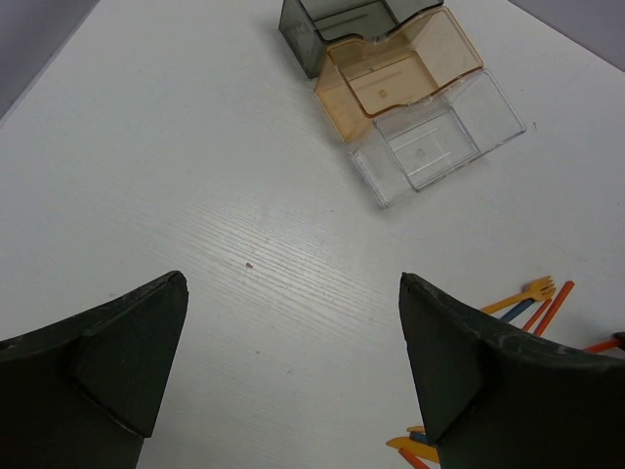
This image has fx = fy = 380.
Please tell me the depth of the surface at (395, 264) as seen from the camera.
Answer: Roughly 39.7 cm from the viewpoint.
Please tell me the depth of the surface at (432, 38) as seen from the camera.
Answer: Roughly 44.1 cm from the viewpoint.
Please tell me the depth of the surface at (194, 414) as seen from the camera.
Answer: Roughly 32.4 cm from the viewpoint.
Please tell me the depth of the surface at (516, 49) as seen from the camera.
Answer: Roughly 50.9 cm from the viewpoint.
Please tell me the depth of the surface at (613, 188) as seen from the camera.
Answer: Roughly 49.7 cm from the viewpoint.
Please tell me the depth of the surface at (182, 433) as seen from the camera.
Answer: Roughly 31.8 cm from the viewpoint.
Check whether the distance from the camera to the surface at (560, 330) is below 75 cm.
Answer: yes
